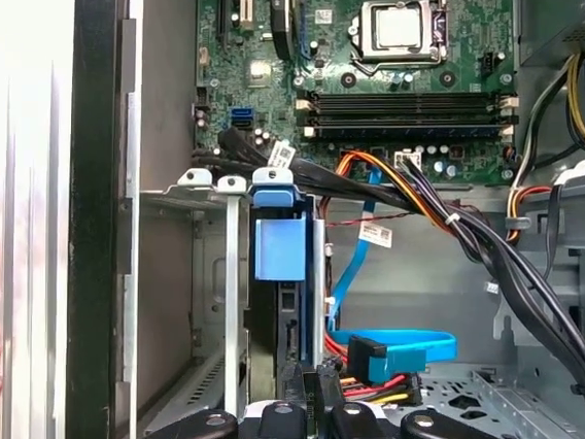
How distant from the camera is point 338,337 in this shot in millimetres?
230

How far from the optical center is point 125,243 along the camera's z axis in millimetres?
167

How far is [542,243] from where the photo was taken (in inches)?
10.20

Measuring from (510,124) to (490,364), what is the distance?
183 millimetres

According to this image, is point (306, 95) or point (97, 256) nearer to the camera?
point (97, 256)

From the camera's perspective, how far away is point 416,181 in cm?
26.5

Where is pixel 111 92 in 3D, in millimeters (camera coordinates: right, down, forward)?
(-74, -52, 164)

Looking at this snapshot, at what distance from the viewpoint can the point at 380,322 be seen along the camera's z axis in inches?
12.83

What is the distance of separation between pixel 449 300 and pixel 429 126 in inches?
5.46

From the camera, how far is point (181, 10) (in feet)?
0.96

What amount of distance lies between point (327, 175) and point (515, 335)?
0.521ft

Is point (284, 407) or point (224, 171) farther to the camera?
point (224, 171)

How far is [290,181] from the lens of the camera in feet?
0.57

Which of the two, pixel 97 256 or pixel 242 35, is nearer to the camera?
pixel 97 256

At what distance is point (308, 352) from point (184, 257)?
0.515 ft

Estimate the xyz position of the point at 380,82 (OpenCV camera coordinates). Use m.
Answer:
(0.067, -0.105, 0.315)

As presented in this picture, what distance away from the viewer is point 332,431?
0.356ft
